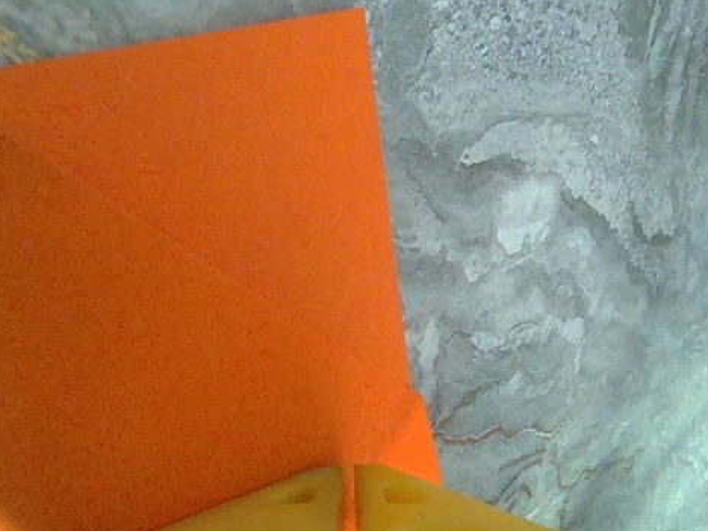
Q1. In this image, which is closer: the surface at column 648, row 8 or the surface at column 404, row 282?
A1. The surface at column 404, row 282 is the nearer one.

Q2. Determine whether the surface at column 457, row 395 is positioned at a distance of less than 8.1in from the camera. Answer yes or no.
A2. Yes.

Q3. Could you estimate how far the surface at column 472, row 186 is from the camera?
A3. I'd say 4.2in.

